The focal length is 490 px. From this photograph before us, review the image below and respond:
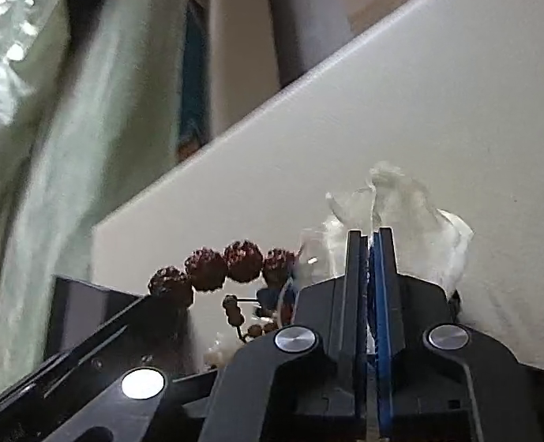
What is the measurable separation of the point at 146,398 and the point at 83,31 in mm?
792

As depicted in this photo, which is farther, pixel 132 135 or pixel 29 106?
pixel 29 106

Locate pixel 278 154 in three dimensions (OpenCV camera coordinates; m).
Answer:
(0.004, -0.040, 0.289)

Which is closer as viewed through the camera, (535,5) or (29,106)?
(535,5)

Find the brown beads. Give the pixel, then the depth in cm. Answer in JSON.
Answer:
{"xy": [215, 264], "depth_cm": 21.0}

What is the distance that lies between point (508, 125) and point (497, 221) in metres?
0.042

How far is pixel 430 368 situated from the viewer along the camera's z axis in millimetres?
81

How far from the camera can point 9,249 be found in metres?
0.704

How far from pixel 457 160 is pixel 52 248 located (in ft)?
1.592

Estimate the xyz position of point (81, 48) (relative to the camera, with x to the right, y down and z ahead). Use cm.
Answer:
(-31.3, -25.5, 69.7)

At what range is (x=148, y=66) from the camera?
2.003 feet

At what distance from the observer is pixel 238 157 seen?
31.7 cm

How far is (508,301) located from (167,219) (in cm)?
25.9

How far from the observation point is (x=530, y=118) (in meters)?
0.174

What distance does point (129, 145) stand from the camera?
543 millimetres

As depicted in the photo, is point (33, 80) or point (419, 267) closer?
point (419, 267)

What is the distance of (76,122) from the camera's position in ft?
1.968

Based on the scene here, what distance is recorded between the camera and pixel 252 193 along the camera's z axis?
299 millimetres

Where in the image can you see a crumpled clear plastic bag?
(401,208)
